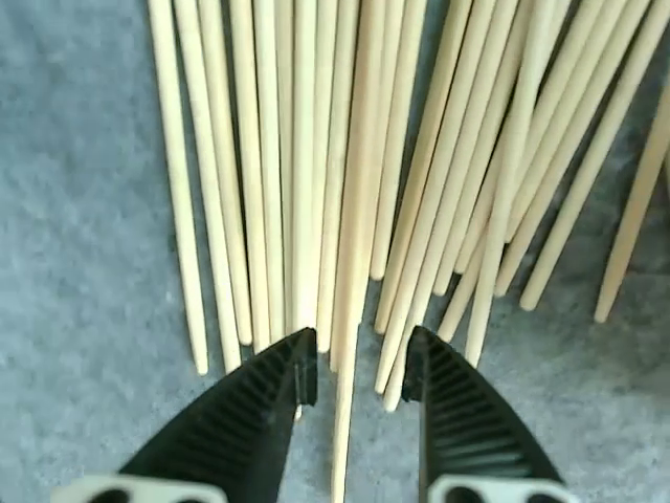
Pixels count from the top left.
Which is closer to where the photo was taken from, the surface at [348, 27] or the surface at [589, 334]?
Answer:
The surface at [348, 27]
distance from camera to the single chopstick near [344, 441]?
Answer:
18.7 cm
depth check: the surface at [159, 479] vs the surface at [101, 405], which is farther
Answer:
The surface at [101, 405]
Depth to the surface at [536, 411], please.
Answer:
18.3 cm
nearer the camera? the surface at [21, 474] or the surface at [210, 149]
Answer:
The surface at [210, 149]
